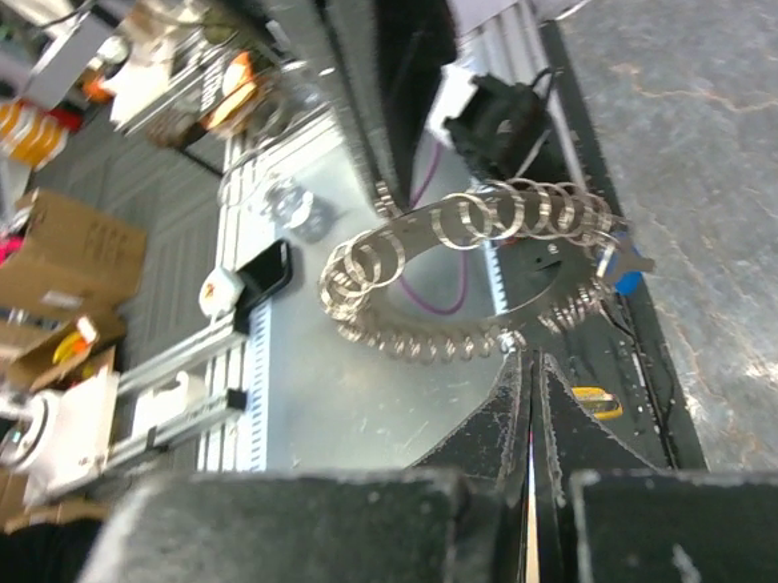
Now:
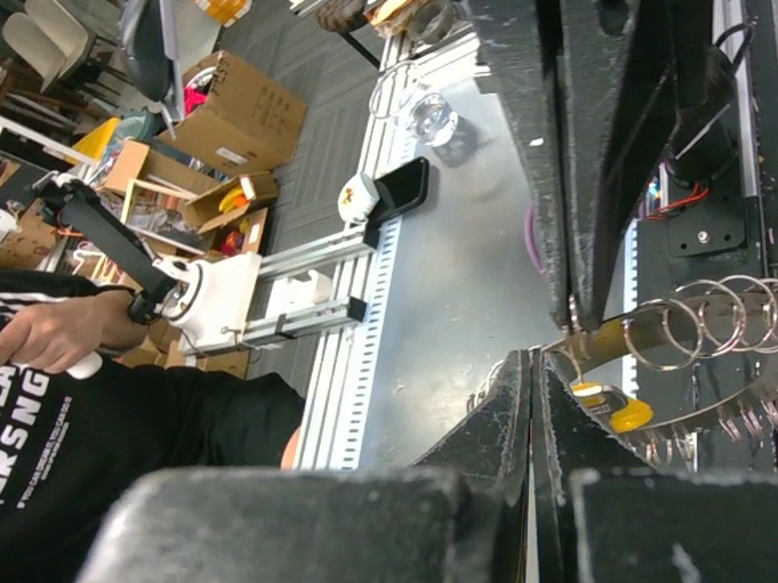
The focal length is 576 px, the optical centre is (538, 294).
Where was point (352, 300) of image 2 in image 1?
[230, 391]
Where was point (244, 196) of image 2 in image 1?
[83, 339]
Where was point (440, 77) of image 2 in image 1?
[288, 165]
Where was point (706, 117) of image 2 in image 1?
[530, 141]
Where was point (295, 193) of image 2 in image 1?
[146, 326]
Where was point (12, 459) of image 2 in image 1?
out of view
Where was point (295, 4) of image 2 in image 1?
[120, 124]
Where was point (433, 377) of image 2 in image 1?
[329, 443]
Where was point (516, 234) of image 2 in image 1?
[387, 288]
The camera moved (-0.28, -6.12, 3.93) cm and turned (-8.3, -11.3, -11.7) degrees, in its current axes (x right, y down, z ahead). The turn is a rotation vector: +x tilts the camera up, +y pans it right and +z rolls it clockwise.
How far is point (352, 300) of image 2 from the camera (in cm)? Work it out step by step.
In image 1: (230, 391)
Lens distortion: small
Without the rotation = (230, 391) rotated by (8.3, 11.3, 11.7) degrees = (361, 255)
Disparity in y = 255 - 300 = -45 px
Pixels from centre = 255 - 294 = -39 px
Depth = (focal length * move down - pixels from centre * move ahead) / disparity = (576 * (-6.12) - (-39) * 3.93) / (-45) = (-3525.12 - (-153.27)) / (-45) = -3371.85 / (-45) = 74.9 cm
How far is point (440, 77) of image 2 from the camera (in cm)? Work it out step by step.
In image 1: (288, 165)
Lens distortion: small
Without the rotation = (288, 165) rotated by (8.3, 11.3, 11.7) degrees = (443, 48)
Disparity in y = 48 - 77 = -29 px
Pixels from centre = 48 - 294 = -246 px
Depth = (focal length * move down - pixels from centre * move ahead) / disparity = (576 * (-6.12) - (-246) * 3.93) / (-29) = (-3525.12 - (-966.78)) / (-29) = -2558.34 / (-29) = 88.2 cm
